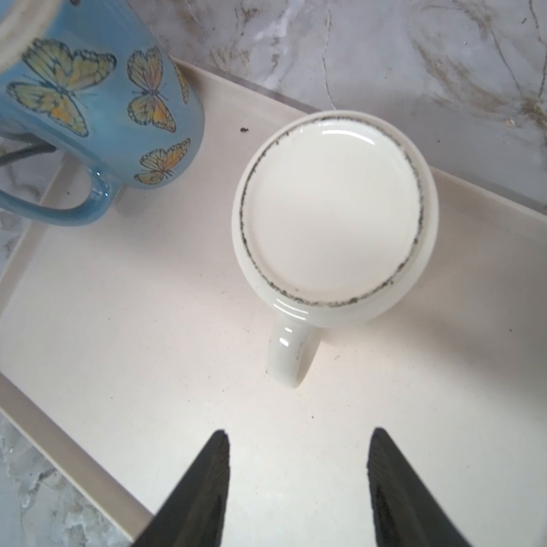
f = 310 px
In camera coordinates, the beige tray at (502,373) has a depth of 16.7 centimetres.
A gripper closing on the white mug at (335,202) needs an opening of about 7.9 centimetres.
